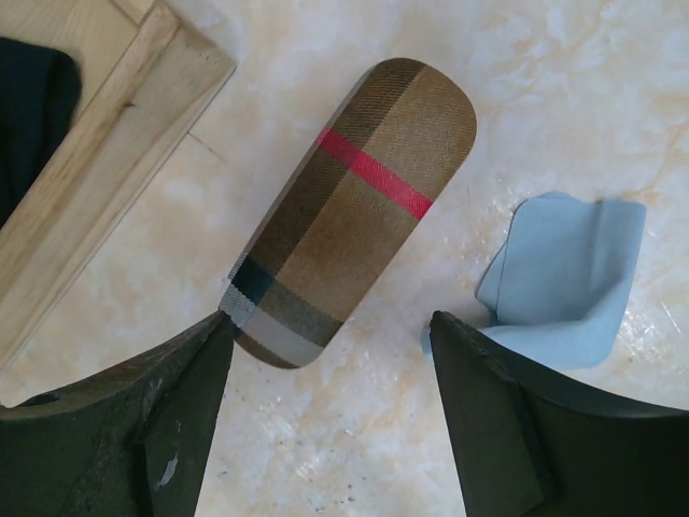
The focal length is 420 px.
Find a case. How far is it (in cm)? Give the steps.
Location: (350, 209)
Endpoints: (246, 349), (443, 75)
Apparent size = sqrt((443 - 246)^2 + (349 - 75)^2) = 337 px
Actual size: about 15.5 cm
Depth = focal length * actual size / apparent size = 420 * 15.5 / 337 = 19.3 cm
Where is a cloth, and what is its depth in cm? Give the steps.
Location: (566, 281)
Endpoints: (496, 254), (628, 296)
Apparent size = sqrt((628 - 496)^2 + (296 - 254)^2) = 139 px
Actual size: about 5.9 cm
Depth = focal length * actual size / apparent size = 420 * 5.9 / 139 = 17.8 cm
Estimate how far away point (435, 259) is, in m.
0.216
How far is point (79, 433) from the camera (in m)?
0.061
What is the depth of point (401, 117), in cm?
17.9
